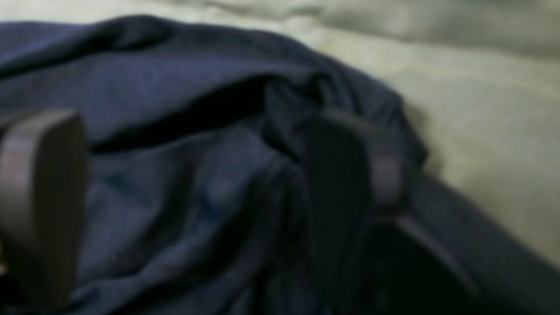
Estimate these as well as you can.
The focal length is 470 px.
**Question:** What depth would a depth sensor at the camera report for point (228, 211), in cm? Answer in JSON.
**Answer:** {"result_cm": 17.0}

**Question:** Which is at a greater distance from the camera, point (505, 258) or point (226, 126)? Answer in JSON.
**Answer:** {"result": "point (226, 126)"}

**Question:** So how far away from us is point (116, 252) in this picture, in cm? Answer in JSON.
**Answer:** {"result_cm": 16.7}

**Question:** Where along the depth axis is point (245, 231), counting from the camera, in cm? Answer in JSON.
**Answer:** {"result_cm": 17.2}

**Question:** How far away does point (47, 303) sit from the point where this was shot, in cm? Answer in JSON.
**Answer:** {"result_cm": 8.2}

**Question:** Along the viewing direction, how far away is point (294, 73), in cm? Answer in JSON.
**Answer:** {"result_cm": 16.7}

**Question:** Please compute the straight-line distance between point (116, 252) and point (226, 126). Measure in cm. Answer in JSON.
**Answer:** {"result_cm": 6.4}

